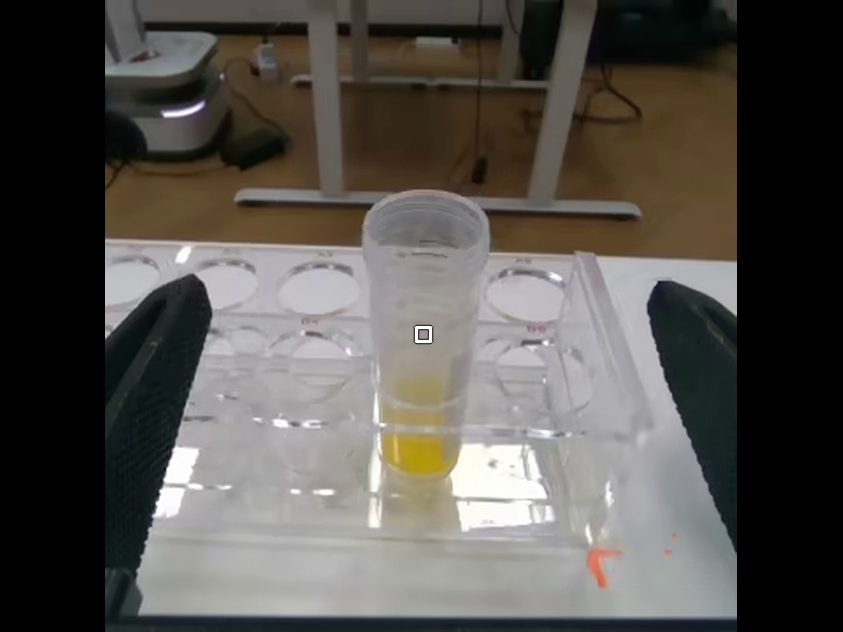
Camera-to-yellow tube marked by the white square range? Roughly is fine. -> Looks like 144 millimeters.
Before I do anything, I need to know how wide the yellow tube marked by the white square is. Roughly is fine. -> 27 millimeters, roughly.
